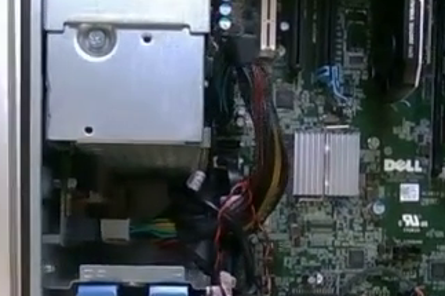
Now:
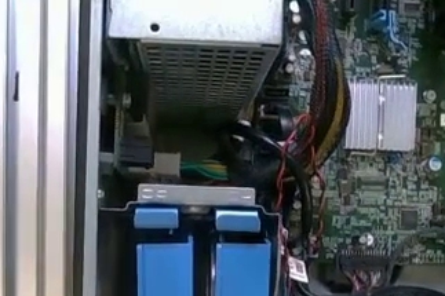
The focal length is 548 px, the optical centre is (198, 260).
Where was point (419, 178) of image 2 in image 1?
[365, 220]
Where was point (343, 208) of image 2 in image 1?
[294, 250]
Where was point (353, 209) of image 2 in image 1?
[303, 251]
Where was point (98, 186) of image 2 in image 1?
[44, 264]
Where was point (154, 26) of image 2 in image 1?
[89, 129]
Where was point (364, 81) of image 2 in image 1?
[311, 132]
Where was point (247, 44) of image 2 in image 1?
[172, 142]
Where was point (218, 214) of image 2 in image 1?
[151, 291]
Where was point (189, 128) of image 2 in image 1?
[147, 180]
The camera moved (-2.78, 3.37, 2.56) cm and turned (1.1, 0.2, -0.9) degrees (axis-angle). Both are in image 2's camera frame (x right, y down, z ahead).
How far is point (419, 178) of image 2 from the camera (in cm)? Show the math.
Match in image 1: (365, 220)
Lens distortion: small
With the camera's turn undone = (365, 220) rotated by (-1.1, -0.2, 0.9) degrees = (363, 233)
Shift in x = 363 − 419 = -56 px
Pixels from centre = 363 − 198 = 165 px
Depth = (focal length × move right − pixels from centre × move ahead) ÷ shift = (548 × (-2.78) − 165 × 2.56) ÷ (-56) = (-1523.44 − 422.4) ÷ (-56) = -1945.84 ÷ (-56) = 34.7 cm
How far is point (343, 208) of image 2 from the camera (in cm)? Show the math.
Match in image 1: (294, 250)
Lens distortion: small
With the camera's turn undone = (294, 250) rotated by (-1.1, -0.2, 0.9) degrees = (292, 262)
Shift in y = 262 − 208 = 54 px
Pixels from centre = 262 − 260 = 2 px
Depth = (focal length × move down − pixels from centre × move ahead) ÷ shift = (548 × 3.37 − 2 × 2.56) ÷ 54 = (1846.76 − 5.12) ÷ 54 = 1841.64 ÷ 54 = 34.1 cm
